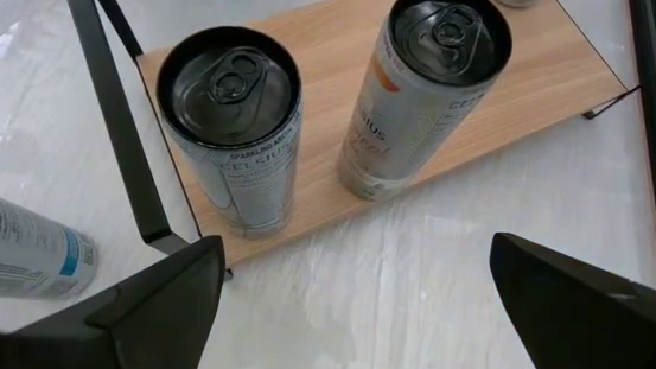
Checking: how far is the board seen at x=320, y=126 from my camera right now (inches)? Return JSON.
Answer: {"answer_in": 12.3}
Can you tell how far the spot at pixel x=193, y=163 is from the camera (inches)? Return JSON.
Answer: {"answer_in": 6.2}
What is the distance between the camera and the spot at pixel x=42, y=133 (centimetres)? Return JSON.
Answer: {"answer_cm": 33.7}
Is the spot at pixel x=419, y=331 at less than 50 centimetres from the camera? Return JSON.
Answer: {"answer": true}
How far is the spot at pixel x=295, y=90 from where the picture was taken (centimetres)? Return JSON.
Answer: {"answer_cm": 15.3}
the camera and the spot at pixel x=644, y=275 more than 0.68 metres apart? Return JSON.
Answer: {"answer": false}
